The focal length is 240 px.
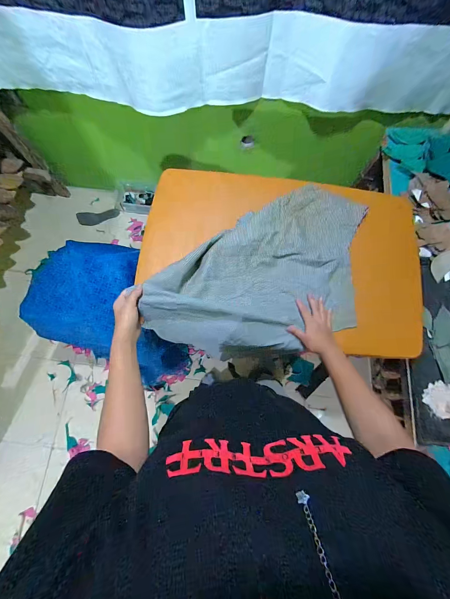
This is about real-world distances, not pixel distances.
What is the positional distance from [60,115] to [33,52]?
39.8 cm

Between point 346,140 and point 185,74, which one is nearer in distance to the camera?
point 185,74

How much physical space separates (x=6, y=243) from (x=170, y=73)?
46.47 inches

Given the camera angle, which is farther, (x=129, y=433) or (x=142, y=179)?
(x=142, y=179)

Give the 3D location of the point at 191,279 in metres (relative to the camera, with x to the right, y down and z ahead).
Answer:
(-0.080, -0.045, 0.581)

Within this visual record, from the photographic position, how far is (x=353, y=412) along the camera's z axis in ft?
1.369

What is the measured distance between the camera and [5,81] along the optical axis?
2.900 feet

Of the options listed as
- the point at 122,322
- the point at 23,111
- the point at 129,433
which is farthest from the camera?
the point at 23,111

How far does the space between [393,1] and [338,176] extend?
0.644m

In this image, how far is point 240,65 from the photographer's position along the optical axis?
0.817m

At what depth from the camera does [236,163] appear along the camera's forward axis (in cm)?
145.0

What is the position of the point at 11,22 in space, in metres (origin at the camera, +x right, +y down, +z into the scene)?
(-0.642, -0.829, 0.740)

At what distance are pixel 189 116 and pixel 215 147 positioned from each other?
195 mm

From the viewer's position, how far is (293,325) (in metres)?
0.598

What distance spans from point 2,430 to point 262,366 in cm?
131.8

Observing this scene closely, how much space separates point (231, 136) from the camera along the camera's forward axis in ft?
4.464

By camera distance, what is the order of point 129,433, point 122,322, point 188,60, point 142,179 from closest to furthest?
point 129,433
point 122,322
point 188,60
point 142,179

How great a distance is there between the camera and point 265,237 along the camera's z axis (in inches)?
25.02

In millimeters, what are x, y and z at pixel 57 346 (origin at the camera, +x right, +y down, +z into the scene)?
(-890, 253, 1268)

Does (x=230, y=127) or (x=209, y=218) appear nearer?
(x=209, y=218)

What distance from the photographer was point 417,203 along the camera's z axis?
795mm

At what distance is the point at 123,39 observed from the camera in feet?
2.394

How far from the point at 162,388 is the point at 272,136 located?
1431 millimetres
